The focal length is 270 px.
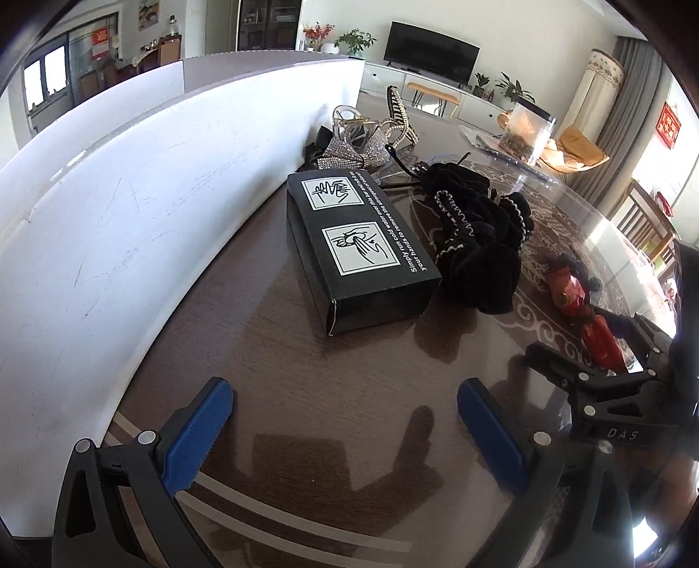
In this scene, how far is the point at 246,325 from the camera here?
13.4cm

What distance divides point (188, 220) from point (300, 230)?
62 mm

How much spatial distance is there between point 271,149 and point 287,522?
0.22 metres

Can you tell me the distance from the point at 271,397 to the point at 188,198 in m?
0.10

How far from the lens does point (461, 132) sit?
0.40 m

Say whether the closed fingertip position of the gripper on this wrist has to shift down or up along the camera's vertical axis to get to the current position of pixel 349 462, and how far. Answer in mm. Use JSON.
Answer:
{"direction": "down", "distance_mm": 37}

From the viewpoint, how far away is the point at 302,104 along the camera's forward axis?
166 mm

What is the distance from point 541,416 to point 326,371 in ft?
0.46

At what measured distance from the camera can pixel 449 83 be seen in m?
1.86

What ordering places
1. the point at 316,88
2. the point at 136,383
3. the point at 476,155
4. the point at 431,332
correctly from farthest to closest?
the point at 476,155 > the point at 316,88 > the point at 431,332 > the point at 136,383

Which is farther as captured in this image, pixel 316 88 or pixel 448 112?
pixel 448 112

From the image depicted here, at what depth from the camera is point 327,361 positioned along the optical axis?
0.13 meters

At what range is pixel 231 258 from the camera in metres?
0.16

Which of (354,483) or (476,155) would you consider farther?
(476,155)

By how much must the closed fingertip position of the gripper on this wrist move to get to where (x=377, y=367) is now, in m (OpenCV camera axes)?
(0.018, -0.002, 0.002)

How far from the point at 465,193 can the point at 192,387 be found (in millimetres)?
226

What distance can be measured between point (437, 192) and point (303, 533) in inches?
8.88

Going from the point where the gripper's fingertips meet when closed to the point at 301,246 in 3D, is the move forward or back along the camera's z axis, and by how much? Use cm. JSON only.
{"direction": "forward", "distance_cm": 2.1}

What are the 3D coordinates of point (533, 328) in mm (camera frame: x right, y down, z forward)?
(142, 19, 163)

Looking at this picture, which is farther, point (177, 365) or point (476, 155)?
point (476, 155)

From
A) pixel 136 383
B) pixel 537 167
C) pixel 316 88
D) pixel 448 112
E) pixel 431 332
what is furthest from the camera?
pixel 448 112

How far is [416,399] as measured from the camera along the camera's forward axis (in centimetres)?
12.6

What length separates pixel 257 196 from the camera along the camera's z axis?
0.575ft

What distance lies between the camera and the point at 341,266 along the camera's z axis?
0.12 m

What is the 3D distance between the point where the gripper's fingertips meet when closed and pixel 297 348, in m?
0.03

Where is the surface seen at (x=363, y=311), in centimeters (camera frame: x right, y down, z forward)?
(1.0, 0.4, 12.5)

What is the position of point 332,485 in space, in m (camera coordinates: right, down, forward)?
(-0.005, 0.080, 0.098)
